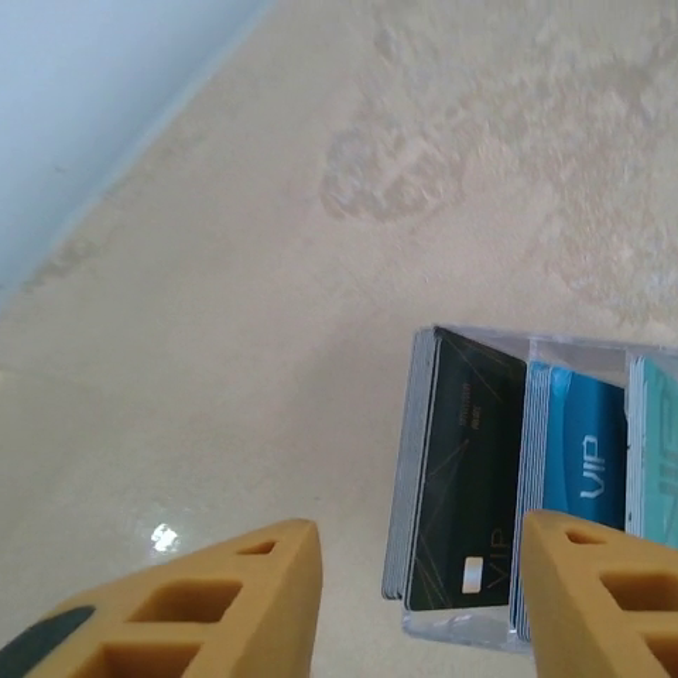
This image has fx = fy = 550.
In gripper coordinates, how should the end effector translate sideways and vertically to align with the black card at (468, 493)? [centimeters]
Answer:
1.8 cm right, then 5.6 cm down.
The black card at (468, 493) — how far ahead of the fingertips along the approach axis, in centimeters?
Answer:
Approx. 7.3 cm.
